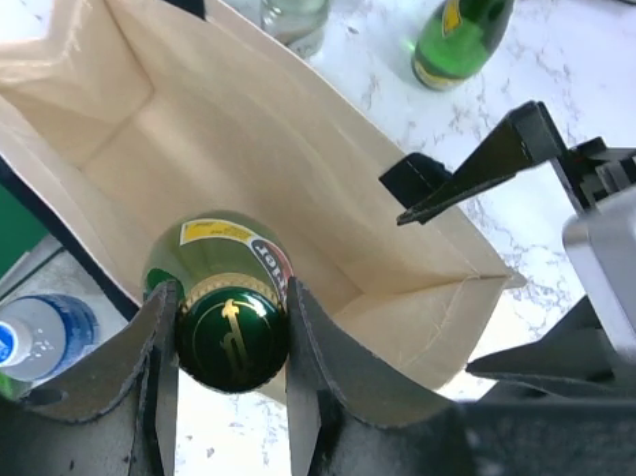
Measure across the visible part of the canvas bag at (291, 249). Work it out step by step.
Actual span ≈ 30.7 cm
Edge pixels: (51, 25), (438, 386)
Apparent span = √((438 − 51)² + (386 − 25)²) = 529 px
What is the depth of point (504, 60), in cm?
56.1
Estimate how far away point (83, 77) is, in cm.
38.6
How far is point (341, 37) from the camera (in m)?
0.57
